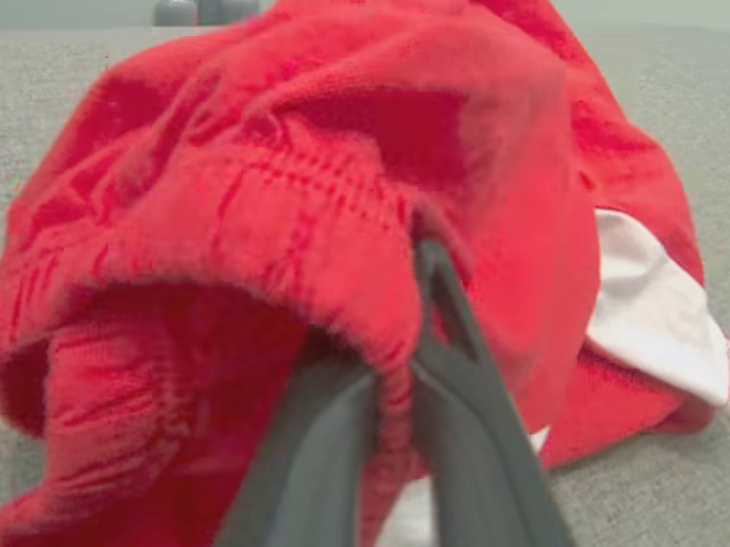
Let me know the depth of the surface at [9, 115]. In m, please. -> 0.251 m.
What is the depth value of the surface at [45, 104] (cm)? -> 26.1 cm.
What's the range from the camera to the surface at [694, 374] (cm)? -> 18.5 cm.
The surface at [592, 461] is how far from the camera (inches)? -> 7.6 in.
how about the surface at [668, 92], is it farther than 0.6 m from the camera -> No.
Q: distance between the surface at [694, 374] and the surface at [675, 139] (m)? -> 0.201 m.
